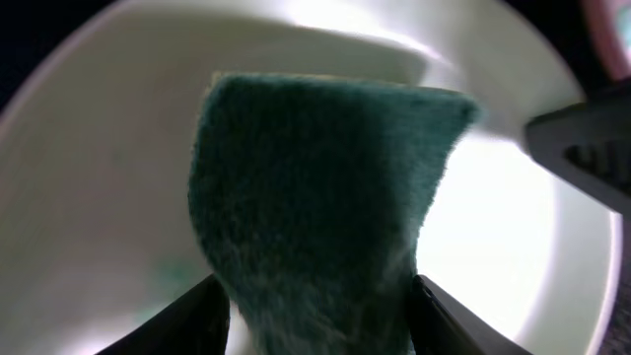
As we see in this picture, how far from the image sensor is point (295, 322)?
78mm

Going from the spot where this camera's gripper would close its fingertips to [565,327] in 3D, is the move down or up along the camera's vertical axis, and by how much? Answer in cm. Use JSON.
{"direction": "down", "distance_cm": 2.3}

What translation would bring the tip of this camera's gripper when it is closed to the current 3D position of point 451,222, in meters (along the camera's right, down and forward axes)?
(0.048, -0.018, 0.019)

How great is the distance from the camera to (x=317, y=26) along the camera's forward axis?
92mm

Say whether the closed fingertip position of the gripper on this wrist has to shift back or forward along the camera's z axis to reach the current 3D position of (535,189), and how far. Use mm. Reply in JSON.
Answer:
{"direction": "forward", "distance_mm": 20}

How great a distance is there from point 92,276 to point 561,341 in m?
0.16

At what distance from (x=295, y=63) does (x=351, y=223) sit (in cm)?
5.1

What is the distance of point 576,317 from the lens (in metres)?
0.12

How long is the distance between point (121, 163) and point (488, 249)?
12.6 centimetres

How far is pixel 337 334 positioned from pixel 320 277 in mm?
15

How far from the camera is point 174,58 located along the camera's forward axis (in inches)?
3.48

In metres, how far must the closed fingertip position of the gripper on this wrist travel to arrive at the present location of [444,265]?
0.05

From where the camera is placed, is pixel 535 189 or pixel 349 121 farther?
pixel 535 189

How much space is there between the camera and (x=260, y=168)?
7.0 centimetres

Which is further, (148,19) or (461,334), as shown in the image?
(148,19)

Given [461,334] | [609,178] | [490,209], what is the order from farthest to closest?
1. [490,209]
2. [609,178]
3. [461,334]

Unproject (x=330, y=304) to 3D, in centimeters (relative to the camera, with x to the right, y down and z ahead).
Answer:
(0.3, 3.0, 7.6)

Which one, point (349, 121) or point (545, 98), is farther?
point (545, 98)

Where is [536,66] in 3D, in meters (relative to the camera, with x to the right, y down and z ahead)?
(0.063, -0.032, 0.091)

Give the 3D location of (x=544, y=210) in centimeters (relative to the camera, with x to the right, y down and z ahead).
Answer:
(8.4, 1.2, 11.7)

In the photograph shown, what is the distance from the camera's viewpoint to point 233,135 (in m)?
0.07

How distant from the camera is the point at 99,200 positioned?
9.0 centimetres

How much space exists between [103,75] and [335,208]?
0.238 ft

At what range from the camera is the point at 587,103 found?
0.258ft

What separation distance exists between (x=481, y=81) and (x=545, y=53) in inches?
0.68

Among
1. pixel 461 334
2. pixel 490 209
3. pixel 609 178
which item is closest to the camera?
pixel 461 334

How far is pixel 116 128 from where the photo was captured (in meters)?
0.09
